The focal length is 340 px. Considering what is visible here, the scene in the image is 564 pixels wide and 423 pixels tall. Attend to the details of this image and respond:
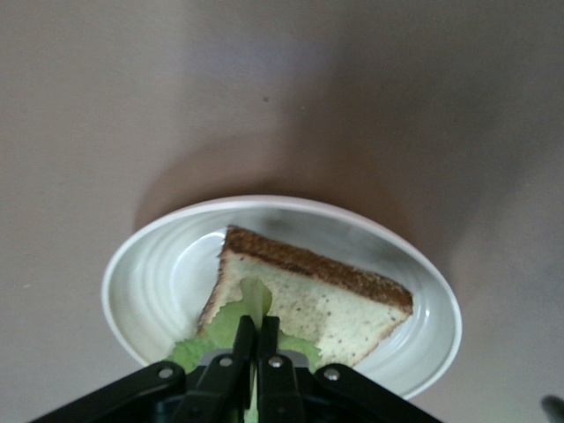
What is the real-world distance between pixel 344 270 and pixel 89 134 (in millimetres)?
140

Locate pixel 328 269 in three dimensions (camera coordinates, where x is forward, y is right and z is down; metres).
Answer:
(0.175, 0.023, 0.029)

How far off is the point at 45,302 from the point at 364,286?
23.0cm

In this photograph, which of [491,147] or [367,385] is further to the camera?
[491,147]

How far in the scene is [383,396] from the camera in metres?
0.099

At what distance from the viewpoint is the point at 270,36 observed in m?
0.125

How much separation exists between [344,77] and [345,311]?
0.122 m

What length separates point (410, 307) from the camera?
0.182 meters

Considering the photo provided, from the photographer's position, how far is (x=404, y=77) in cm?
12.8

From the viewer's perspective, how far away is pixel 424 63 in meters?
0.124

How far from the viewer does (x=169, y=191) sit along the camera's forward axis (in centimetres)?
17.4

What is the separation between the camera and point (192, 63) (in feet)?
0.439

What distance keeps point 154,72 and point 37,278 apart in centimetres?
18.1

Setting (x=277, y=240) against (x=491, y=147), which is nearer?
(x=491, y=147)

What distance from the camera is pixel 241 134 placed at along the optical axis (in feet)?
0.492

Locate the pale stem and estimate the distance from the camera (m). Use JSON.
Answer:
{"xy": [257, 299], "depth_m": 0.160}

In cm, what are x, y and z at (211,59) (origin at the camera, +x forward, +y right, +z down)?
(13.2, -2.8, -6.0)

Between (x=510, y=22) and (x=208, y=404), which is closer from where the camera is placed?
(x=208, y=404)

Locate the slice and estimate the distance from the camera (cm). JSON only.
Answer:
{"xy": [331, 295], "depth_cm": 18.2}
